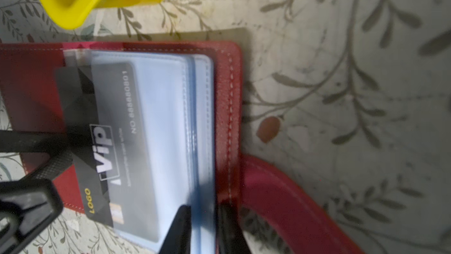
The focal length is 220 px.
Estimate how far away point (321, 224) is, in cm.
7.7
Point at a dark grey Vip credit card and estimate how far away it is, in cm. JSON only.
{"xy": [101, 108], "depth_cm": 9.9}
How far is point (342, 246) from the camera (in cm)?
7.6
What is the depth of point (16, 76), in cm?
13.4
